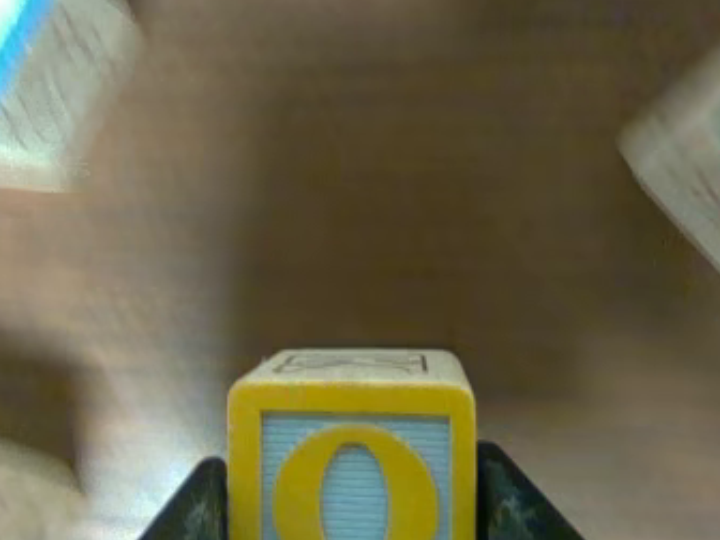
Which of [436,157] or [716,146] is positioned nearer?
[716,146]

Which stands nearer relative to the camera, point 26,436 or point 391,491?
point 391,491

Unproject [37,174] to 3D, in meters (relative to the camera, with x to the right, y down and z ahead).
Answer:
(-0.049, -0.015, 0.104)

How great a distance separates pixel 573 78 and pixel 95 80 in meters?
0.07

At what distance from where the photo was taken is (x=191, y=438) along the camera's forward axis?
0.12m

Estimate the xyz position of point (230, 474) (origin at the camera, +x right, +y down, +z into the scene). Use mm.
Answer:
(-15, 24, 82)

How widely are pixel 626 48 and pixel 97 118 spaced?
8.5 centimetres

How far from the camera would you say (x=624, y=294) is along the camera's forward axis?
112mm

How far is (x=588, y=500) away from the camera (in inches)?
4.47

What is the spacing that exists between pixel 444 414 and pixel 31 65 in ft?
0.22

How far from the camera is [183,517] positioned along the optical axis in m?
0.08

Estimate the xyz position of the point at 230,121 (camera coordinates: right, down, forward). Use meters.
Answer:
(-0.021, -0.024, 0.112)

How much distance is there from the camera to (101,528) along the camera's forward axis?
0.382ft

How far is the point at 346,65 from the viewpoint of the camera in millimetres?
111

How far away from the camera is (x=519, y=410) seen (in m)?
0.11

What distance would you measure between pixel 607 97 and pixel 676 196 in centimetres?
2.0

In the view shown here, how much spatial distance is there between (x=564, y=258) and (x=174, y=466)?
0.07m

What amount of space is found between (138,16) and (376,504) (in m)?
0.08

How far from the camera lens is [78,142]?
0.359 ft

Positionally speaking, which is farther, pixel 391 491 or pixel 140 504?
pixel 140 504

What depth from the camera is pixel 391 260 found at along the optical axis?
11.3 cm
